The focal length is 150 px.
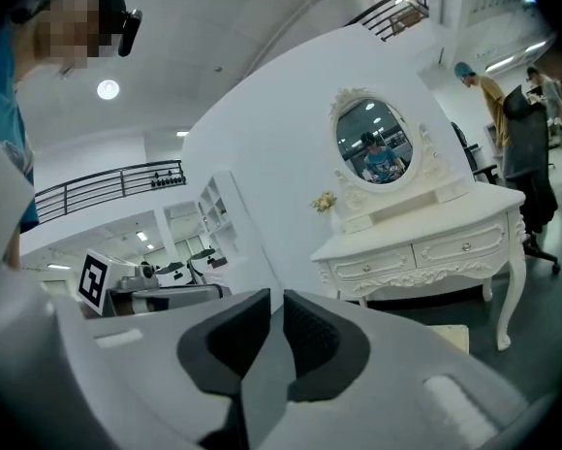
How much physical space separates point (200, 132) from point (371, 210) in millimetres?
2833

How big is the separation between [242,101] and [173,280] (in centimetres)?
277.1

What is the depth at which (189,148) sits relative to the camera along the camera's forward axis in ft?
8.515

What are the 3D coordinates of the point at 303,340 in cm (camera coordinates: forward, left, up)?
(7.8, -1.5, -7.3)

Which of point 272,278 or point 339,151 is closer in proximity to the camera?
point 339,151

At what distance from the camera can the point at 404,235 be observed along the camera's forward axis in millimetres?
484

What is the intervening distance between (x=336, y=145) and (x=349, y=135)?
0.110 metres

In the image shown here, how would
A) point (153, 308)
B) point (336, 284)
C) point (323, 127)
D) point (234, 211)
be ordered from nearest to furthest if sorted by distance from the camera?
1. point (153, 308)
2. point (336, 284)
3. point (323, 127)
4. point (234, 211)

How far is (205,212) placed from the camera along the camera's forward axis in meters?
2.155

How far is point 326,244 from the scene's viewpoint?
90.0cm

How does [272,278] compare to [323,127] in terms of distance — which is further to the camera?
[272,278]

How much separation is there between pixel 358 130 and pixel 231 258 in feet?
7.050

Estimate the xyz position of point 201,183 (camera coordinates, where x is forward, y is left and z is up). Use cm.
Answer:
(256.2, 154.6, 79.8)

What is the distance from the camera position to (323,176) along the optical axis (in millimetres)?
1025

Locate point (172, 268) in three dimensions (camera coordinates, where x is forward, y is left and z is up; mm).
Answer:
(2116, 1845, -751)

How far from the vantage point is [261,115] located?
47.73 inches

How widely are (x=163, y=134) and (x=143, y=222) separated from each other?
276.2 cm

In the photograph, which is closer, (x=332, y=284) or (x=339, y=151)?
(x=332, y=284)

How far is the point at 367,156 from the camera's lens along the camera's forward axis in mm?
804

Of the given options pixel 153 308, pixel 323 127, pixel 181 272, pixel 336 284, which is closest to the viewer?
pixel 153 308

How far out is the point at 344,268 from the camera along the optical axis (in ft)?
2.159

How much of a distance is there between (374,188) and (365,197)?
78 mm

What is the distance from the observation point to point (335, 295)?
29.66 inches
